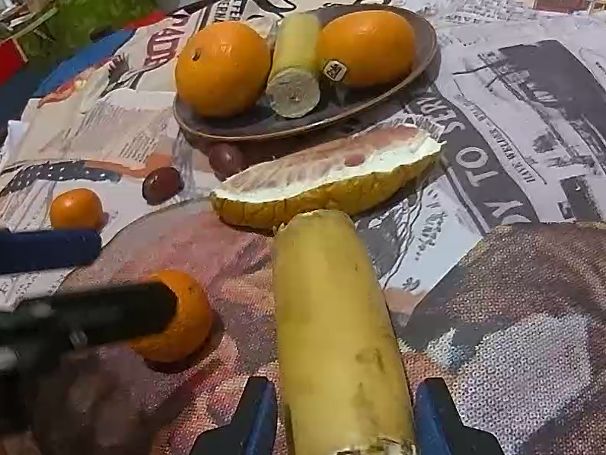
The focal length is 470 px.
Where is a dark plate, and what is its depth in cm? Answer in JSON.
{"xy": [425, 53], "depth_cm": 27.7}
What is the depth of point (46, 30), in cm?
124.7
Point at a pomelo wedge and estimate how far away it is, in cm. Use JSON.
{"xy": [333, 177], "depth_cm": 20.5}
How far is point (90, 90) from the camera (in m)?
0.436
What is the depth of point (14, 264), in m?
0.162
